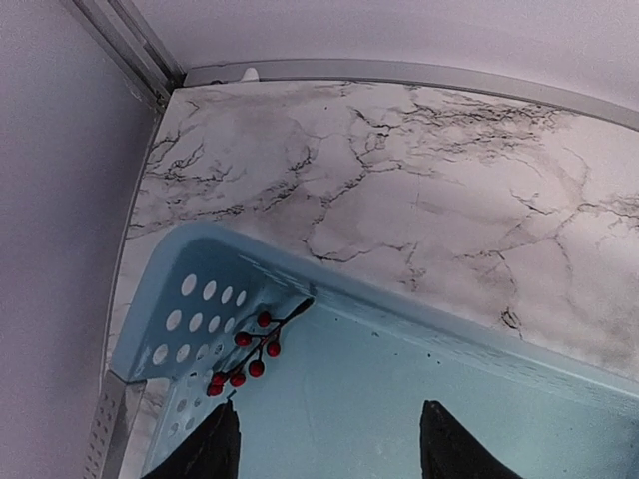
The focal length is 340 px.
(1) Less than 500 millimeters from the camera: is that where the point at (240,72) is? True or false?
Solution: True
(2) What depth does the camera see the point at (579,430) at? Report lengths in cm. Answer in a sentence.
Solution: From the viewpoint of this photo, the point at (579,430) is 14 centimeters away.
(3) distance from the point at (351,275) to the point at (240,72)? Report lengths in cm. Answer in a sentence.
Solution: The segment joining the point at (351,275) and the point at (240,72) has a length of 19 centimeters.
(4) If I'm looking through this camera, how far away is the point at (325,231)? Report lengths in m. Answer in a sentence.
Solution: From the viewpoint of this photo, the point at (325,231) is 0.19 meters away.
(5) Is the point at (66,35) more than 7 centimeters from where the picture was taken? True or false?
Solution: True
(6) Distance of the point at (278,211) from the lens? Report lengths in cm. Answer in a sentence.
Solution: The camera sees the point at (278,211) at a depth of 20 centimeters.
